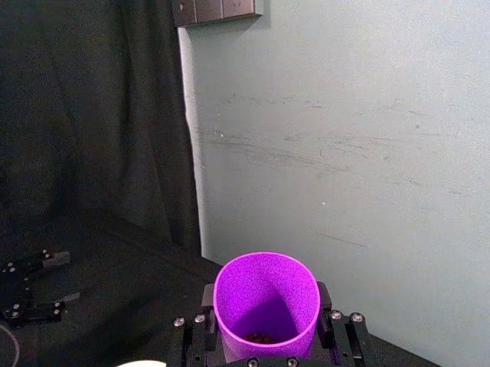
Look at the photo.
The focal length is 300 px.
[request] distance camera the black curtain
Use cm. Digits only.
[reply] 77.9
